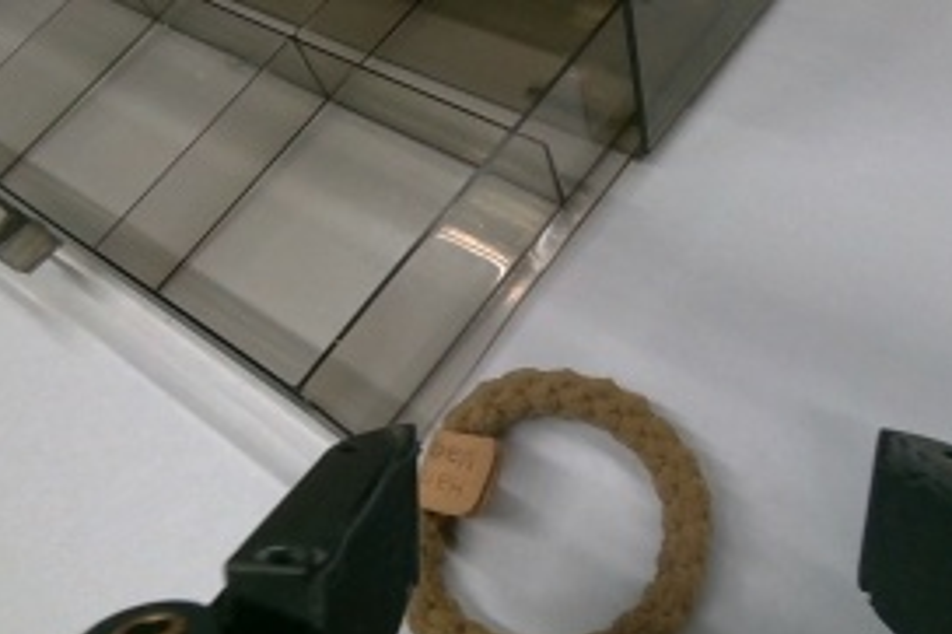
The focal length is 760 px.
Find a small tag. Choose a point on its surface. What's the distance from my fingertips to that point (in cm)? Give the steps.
Where the fingertips would meet: at (626, 465), depth ≈ 11.2 cm
Small tag: at (460, 464), depth ≈ 12.9 cm
Ahead = object depth − fingertip depth = 12.9 − 11.2 = 1.7 cm
Right of the fingertips ≈ -2.7 cm
Down from the fingertips ≈ 0.1 cm
Distance = √(ahead² + right² + down²) = √(1.7² + (-2.7)² + 0.1²) = 3.2 cm
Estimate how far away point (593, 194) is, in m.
0.159
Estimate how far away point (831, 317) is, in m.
0.137
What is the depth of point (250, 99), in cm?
19.5
